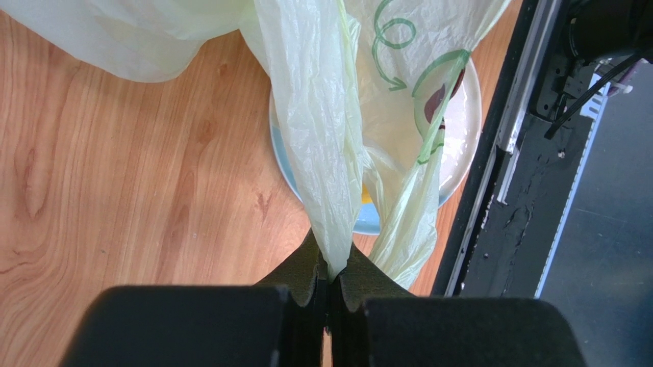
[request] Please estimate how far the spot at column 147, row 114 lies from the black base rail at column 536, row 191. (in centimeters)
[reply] ~40.7 centimeters
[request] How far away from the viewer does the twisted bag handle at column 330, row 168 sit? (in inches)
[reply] Somewhere near 3.5 inches.
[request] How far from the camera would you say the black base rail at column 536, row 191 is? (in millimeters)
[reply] I'd estimate 385 millimeters.
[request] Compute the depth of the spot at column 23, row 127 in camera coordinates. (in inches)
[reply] Around 8.6 inches.
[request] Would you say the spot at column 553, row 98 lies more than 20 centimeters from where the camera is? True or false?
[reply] True.
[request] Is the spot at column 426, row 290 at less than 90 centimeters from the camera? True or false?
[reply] True.
